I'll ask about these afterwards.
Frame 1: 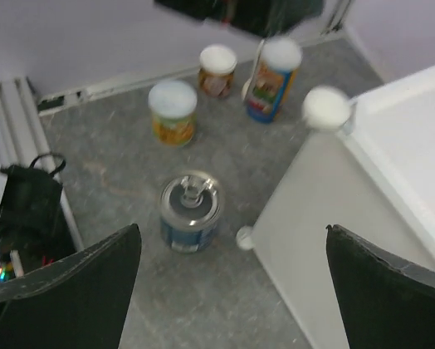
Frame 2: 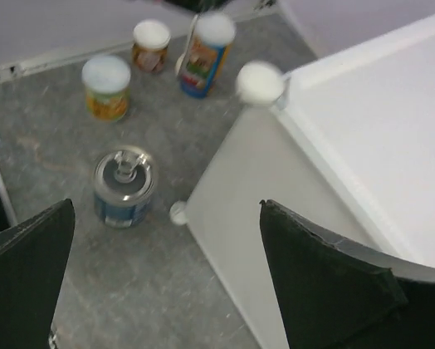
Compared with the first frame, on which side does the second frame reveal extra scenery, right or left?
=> Right.
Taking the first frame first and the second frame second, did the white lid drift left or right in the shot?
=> Left.
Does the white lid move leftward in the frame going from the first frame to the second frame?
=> Yes.
